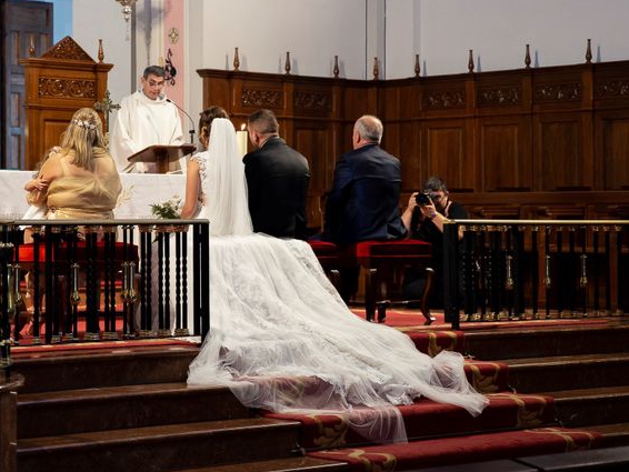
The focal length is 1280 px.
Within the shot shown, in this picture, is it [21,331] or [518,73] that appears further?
[518,73]

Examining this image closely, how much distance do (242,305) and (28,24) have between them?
25.3ft

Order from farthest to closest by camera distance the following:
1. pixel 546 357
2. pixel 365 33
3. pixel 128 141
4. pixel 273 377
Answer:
1. pixel 365 33
2. pixel 128 141
3. pixel 546 357
4. pixel 273 377

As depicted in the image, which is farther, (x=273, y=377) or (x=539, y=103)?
(x=539, y=103)

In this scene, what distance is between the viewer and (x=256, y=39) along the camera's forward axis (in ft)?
43.7

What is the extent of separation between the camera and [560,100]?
12.7 m

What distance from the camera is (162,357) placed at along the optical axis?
275 inches

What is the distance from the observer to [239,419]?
6.81 m

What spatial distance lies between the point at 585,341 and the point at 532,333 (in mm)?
458

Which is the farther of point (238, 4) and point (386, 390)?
point (238, 4)

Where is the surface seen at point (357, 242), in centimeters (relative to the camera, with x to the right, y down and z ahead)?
(29, 5, 866)

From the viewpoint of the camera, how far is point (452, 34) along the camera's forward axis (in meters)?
13.8

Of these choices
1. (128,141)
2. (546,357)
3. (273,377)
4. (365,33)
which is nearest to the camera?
(273,377)

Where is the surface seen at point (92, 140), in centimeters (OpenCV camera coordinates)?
(-134, -58, 775)

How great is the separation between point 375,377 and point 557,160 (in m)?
6.33

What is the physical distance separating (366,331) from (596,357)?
1.83 metres

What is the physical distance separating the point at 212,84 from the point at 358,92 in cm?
184

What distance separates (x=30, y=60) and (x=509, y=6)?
5050 millimetres

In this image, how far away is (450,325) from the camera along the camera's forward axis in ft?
27.5

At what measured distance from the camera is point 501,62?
1338cm

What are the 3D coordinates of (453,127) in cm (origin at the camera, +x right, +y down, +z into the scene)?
(146, -114, 1337)

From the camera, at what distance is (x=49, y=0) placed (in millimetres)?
15419

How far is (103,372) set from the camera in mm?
6791
